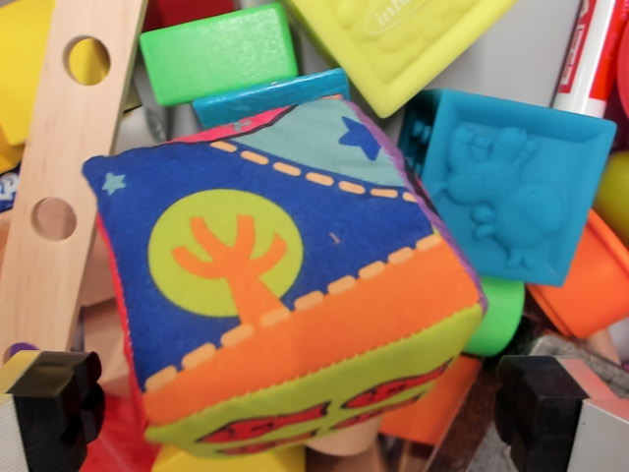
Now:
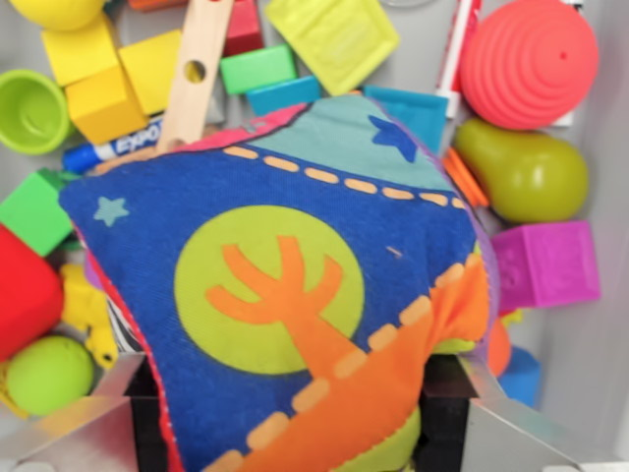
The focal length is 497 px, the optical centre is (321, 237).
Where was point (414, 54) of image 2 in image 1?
[517, 30]
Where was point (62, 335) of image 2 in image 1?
out of view
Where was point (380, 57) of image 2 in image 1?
[479, 26]
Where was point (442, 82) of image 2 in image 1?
[576, 80]
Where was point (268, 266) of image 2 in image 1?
moved
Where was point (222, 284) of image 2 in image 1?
moved
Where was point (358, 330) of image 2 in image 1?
moved
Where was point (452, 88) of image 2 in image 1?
[596, 94]
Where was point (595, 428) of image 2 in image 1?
out of view
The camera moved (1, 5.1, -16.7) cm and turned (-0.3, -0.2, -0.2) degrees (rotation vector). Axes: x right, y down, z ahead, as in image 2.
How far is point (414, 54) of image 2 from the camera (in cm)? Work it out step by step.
Match in image 1: (517, 30)
Lens distortion: small
Without the rotation = (517, 30) rotated by (0.3, 0.2, 0.2) degrees = (520, 27)
Disparity in x = 520 - 414 = 106 px
Pixels from centre = 520 - 321 = 199 px
Depth = (focal length * move right - pixels from centre * move ahead) / disparity = (497 * 1 - 199 * (-16.7)) / 106 = (497 - (-3323.3)) / 106 = 3820.3 / 106 = 36.0 cm
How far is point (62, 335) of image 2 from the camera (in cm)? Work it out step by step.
Match in image 1: out of view, so can't triangulate
Depth: about 41.5 cm
